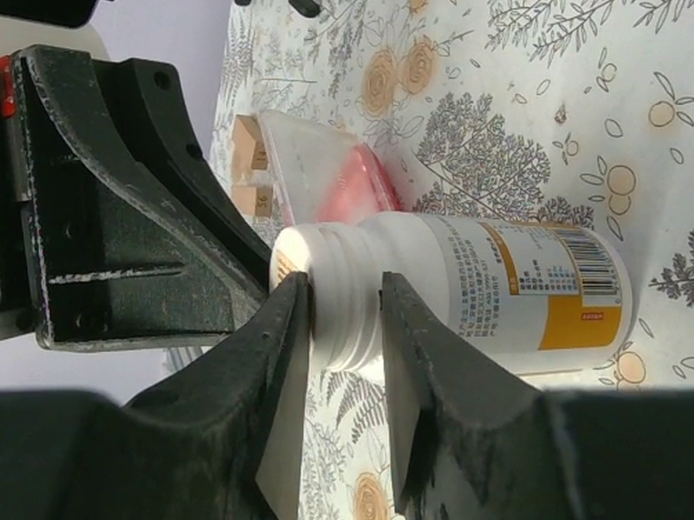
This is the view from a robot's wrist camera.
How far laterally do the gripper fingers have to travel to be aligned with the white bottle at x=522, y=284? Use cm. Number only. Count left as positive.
-5.0
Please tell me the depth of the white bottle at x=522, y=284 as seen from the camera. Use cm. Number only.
17.0
